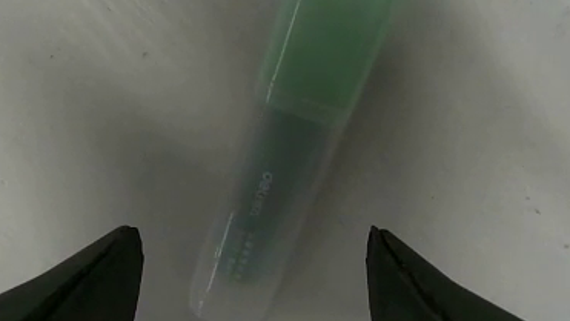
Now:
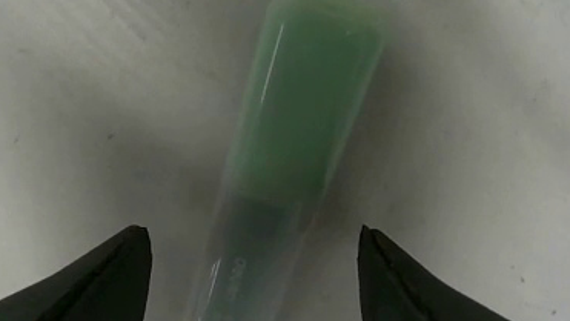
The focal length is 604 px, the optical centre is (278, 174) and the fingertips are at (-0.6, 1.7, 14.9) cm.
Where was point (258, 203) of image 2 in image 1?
[288, 115]
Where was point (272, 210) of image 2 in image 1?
[302, 122]
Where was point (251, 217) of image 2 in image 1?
[280, 129]
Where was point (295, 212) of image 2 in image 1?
[324, 127]
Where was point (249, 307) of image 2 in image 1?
[276, 222]
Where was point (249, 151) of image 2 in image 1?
[282, 58]
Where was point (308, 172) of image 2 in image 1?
[338, 84]
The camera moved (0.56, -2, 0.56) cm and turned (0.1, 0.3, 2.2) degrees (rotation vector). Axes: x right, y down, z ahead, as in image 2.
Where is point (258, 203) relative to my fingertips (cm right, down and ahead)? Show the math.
In image 1: (288, 115)
Lens distortion: small
Corrected for the turn = (288, 115) rotated by (-0.1, -0.3, -2.2) degrees = (283, 116)
Shift in y = 116 - 203 = -87 px
Pixels from centre = 116 - 174 = -58 px
Depth = (focal length * move down - pixels from centre * move ahead) / shift = (604 * (-2) - (-58) * 0.56) / (-87) = (-1208 - (-32.48)) / (-87) = -1175.52 / (-87) = 13.5 cm
Right of the camera = (x - centre x) * depth / focal length = (258 - 278) * 13.5 / 604 = -0.4 cm
Down from the camera = (y - centre y) * depth / focal length = (203 - 174) * 13.5 / 604 = 0.6 cm
Offset = (right, down, depth) - fingertips = (-0.4, 0.6, 13.5) - (-0.6, 1.7, 14.9) = (0.2, -1.1, -1.4) cm
If I closed now, would that point be between the fingertips? maybe
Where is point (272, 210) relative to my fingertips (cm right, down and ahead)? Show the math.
In image 1: (302, 122)
Lens distortion: small
Corrected for the turn = (302, 122) rotated by (-0.1, -0.3, -2.2) degrees = (297, 122)
Shift in y = 122 - 210 = -88 px
Pixels from centre = 122 - 174 = -52 px
Depth = (focal length * move down - pixels from centre * move ahead) / shift = (604 * (-2) - (-52) * 0.56) / (-88) = (-1208 - (-29.12)) / (-88) = -1178.88 / (-88) = 13.4 cm
Right of the camera = (x - centre x) * depth / focal length = (272 - 278) * 13.4 / 604 = -0.1 cm
Down from the camera = (y - centre y) * depth / focal length = (210 - 174) * 13.4 / 604 = 0.8 cm
Offset = (right, down, depth) - fingertips = (-0.1, 0.8, 13.4) - (-0.6, 1.7, 14.9) = (0.5, -0.9, -1.5) cm
If I closed now, would that point be between the fingertips? maybe
